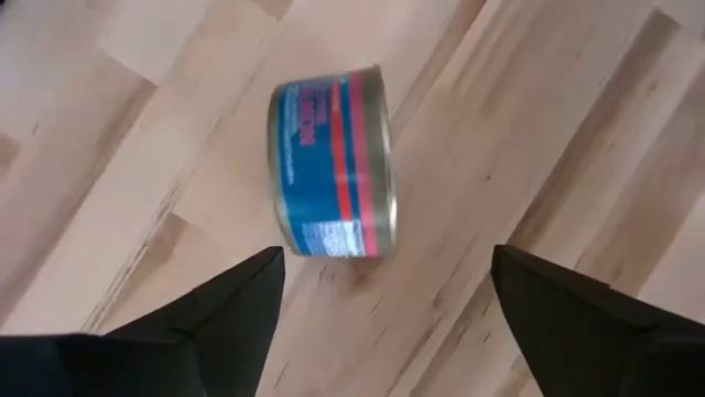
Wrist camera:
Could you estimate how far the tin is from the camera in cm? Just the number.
12.4
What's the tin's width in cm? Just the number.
4.3
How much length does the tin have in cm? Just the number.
7.0
